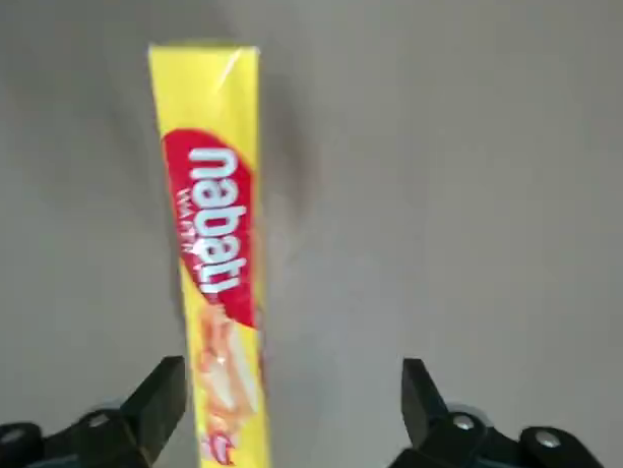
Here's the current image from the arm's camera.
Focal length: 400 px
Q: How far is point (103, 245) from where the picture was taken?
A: Around 0.235 metres.
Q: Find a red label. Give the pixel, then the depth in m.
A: (215, 228), 0.157 metres
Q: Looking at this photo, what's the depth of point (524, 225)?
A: Point (524, 225) sits about 0.282 metres away.
